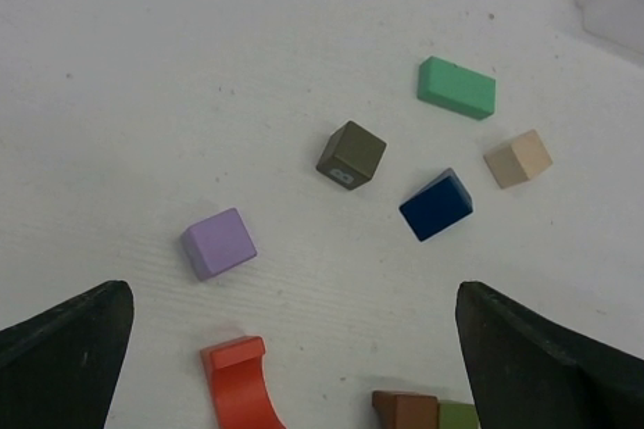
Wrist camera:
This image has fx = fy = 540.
Input: From the camera's view, the space between the beige cube at column 518, row 158 and the red-orange arch block at column 244, row 397 lies on which side of the beige cube at column 518, row 158, right or left?
Output: left
Input: To help a person at the camera spot the red-orange arch block at column 244, row 397, should I tell them it's right or left of the dark olive cube at column 353, row 153?
Output: left
Input: In OpenGL-style texture coordinates with v = 0 at the bottom of the image, which has the smaller v, the red-orange arch block at column 244, row 397 or the green bar?
Output: the red-orange arch block
Input: To crop the dark olive cube at column 353, row 153 out of this picture while leaving the beige cube at column 518, row 158 in, which edge, left or right, should the crop come from?
Output: left
Input: Suppose the purple cube at column 218, row 242 and a cup placed at the exact middle of the image trade positions. Which way does the cup travel, right or left?
Output: left
